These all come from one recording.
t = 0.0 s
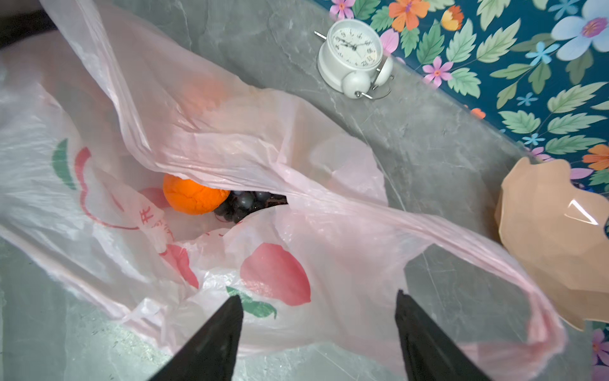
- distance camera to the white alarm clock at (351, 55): 369 mm
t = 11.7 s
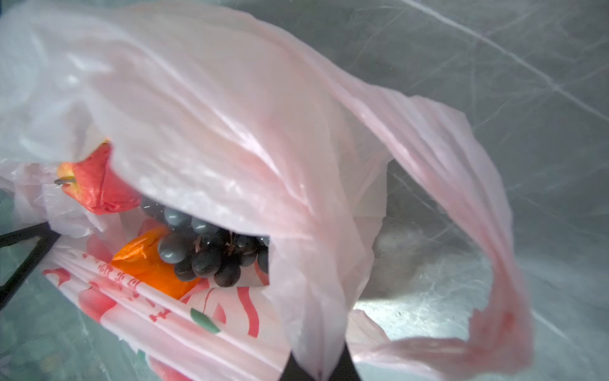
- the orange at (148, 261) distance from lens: 155 mm
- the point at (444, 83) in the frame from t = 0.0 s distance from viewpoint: 472 mm
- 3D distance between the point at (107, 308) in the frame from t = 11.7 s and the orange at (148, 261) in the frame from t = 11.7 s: 36 mm
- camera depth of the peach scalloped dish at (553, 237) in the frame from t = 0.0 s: 394 mm
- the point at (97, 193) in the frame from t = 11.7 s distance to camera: 169 mm
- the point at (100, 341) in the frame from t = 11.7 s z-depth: 277 mm
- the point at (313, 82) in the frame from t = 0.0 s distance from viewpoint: 391 mm
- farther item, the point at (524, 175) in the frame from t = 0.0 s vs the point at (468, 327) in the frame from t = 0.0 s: The point at (524, 175) in the frame from t = 0.0 s
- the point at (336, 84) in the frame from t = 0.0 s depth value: 384 mm
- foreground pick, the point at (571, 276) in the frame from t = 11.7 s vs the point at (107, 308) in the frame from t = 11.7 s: The point at (571, 276) in the frame from t = 11.7 s
